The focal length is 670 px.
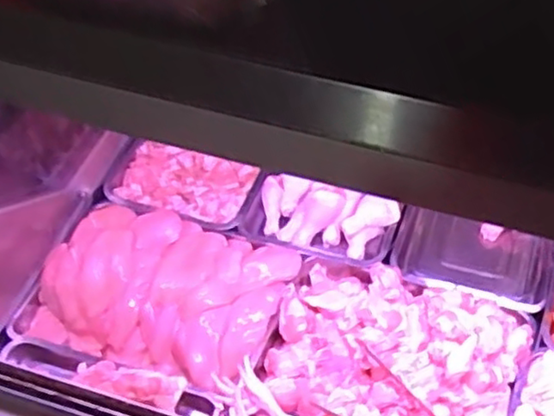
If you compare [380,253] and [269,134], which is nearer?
[269,134]

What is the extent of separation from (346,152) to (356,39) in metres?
0.12

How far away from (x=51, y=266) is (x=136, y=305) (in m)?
0.17

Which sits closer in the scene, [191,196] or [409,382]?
[409,382]

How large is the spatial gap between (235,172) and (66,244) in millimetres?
290

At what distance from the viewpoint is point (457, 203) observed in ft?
1.51

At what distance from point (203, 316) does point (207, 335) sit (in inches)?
1.15

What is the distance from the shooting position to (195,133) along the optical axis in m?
0.54

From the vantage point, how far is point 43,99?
579 mm

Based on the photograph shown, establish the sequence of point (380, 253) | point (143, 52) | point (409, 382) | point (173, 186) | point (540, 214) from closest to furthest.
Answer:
point (540, 214) < point (143, 52) < point (409, 382) < point (380, 253) < point (173, 186)

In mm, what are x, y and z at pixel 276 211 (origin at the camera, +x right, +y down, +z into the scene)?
(2, 8, 1159)

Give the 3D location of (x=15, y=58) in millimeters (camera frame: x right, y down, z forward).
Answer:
(-206, -118, 600)

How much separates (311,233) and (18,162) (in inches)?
20.49

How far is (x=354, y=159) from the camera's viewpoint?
0.50 m

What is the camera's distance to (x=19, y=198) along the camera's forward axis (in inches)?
40.31

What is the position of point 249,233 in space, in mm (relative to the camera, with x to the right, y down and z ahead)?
(-42, 43, 1128)

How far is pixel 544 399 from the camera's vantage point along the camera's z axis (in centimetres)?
85.5

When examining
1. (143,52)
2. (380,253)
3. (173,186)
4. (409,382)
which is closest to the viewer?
(143,52)

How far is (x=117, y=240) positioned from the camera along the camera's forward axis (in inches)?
42.75

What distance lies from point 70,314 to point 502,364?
0.64 metres

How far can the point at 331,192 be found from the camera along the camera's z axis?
3.549ft

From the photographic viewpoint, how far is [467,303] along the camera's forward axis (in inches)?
37.89

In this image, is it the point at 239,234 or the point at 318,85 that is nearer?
the point at 318,85
